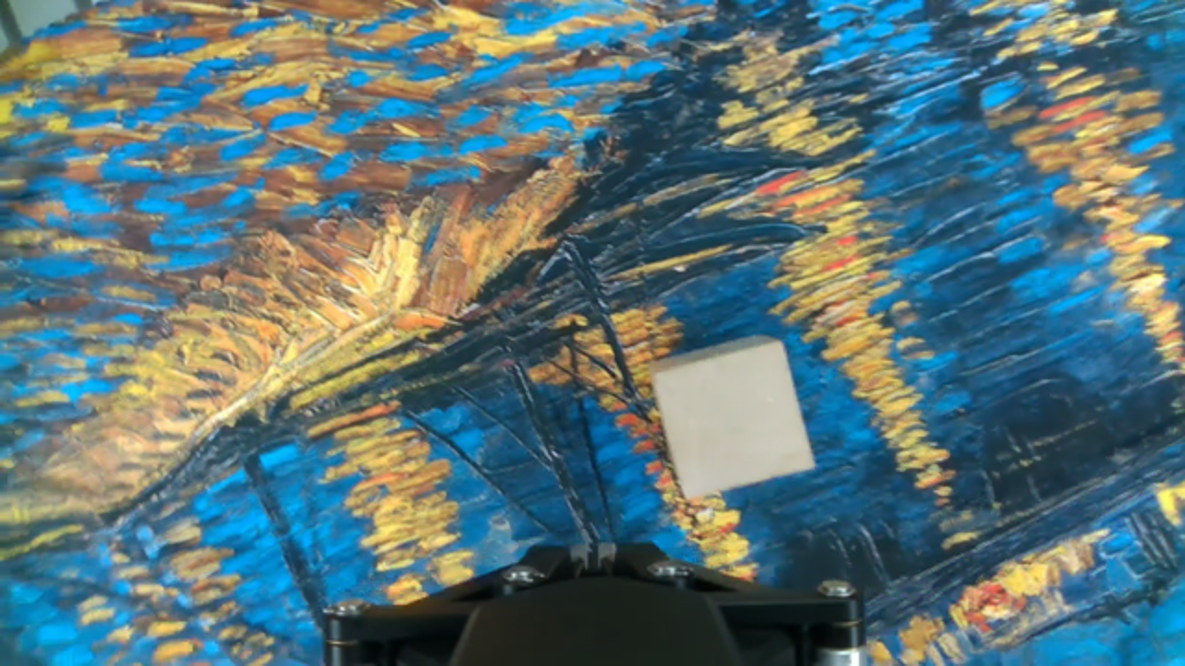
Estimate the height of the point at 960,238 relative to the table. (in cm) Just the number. 0.0
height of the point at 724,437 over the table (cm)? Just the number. 5.8
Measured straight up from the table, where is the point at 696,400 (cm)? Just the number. 5.8
